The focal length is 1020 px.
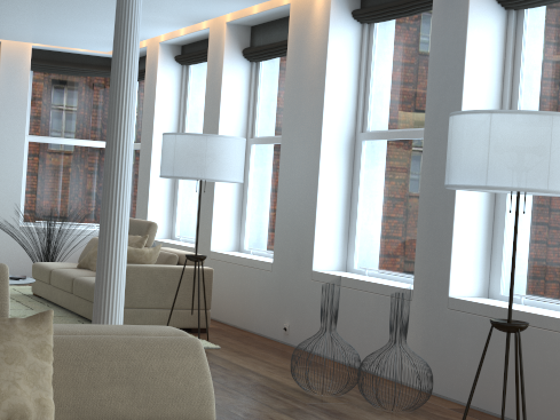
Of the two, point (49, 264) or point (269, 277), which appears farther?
point (49, 264)

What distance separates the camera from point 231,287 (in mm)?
9835

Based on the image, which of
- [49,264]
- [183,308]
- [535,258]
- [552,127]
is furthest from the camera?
[49,264]

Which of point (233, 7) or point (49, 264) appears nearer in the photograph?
point (233, 7)

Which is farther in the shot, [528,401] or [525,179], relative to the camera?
[528,401]

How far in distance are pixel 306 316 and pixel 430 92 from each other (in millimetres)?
2315

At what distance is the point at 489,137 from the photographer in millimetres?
4809

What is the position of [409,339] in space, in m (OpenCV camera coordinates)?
(0.90, 0.91, 7.30)

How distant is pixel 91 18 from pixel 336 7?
10.2ft

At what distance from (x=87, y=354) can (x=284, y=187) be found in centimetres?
545

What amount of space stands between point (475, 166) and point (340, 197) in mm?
3797

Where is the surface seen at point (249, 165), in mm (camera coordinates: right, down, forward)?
(-319, -456, 10383)

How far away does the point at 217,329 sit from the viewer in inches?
373

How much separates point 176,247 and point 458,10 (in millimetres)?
5008

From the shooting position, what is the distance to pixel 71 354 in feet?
12.0

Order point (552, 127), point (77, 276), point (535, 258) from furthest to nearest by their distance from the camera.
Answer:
point (77, 276) > point (535, 258) > point (552, 127)

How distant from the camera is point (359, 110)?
865 cm

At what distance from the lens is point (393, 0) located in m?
8.21

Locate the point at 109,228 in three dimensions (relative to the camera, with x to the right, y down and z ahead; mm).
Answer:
(-1008, 109, 5941)

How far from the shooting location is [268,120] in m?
10.2

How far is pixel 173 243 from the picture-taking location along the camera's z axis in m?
11.3

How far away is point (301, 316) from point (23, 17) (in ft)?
15.0

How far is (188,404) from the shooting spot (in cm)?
377
